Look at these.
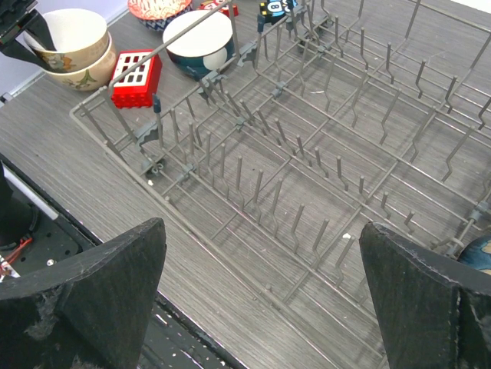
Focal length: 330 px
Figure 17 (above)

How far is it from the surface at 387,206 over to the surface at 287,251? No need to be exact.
~0.14 m

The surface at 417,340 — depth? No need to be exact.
~0.09 m

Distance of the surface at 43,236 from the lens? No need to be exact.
~0.45 m

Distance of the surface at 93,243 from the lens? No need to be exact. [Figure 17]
~0.45 m

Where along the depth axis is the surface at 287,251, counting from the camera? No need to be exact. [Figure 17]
~0.40 m

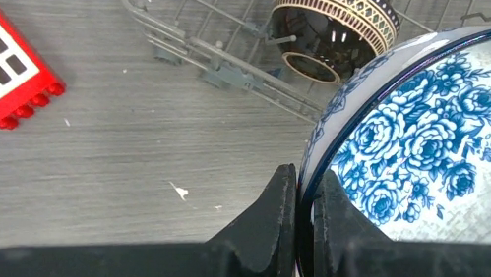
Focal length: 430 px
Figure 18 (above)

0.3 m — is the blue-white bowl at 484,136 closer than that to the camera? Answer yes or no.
yes

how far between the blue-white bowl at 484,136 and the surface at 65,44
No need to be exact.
~0.38 m

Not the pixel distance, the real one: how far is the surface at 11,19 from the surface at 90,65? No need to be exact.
~0.08 m

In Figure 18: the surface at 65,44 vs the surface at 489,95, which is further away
the surface at 65,44

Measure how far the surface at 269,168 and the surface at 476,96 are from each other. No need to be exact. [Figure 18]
~0.29 m

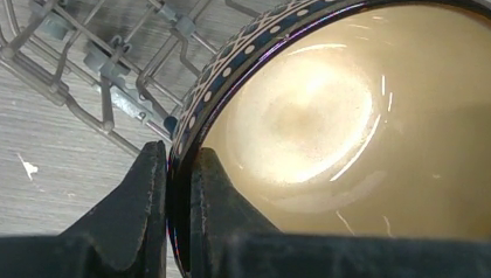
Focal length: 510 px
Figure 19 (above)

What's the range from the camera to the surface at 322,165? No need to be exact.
~0.19 m

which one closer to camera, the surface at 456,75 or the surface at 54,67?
the surface at 456,75

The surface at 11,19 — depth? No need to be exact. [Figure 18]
~0.41 m

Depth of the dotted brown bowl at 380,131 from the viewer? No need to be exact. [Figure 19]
~0.19 m

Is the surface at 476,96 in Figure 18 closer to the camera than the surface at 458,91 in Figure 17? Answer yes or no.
yes

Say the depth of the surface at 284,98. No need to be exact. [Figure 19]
~0.18 m

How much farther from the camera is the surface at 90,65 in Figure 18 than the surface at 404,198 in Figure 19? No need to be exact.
0.24 m

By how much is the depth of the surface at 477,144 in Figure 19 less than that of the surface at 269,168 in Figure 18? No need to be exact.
0.27 m

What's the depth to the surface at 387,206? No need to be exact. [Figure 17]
~0.42 m

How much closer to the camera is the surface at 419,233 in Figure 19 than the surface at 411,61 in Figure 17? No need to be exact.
0.35 m

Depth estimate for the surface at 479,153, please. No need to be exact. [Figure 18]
~0.17 m

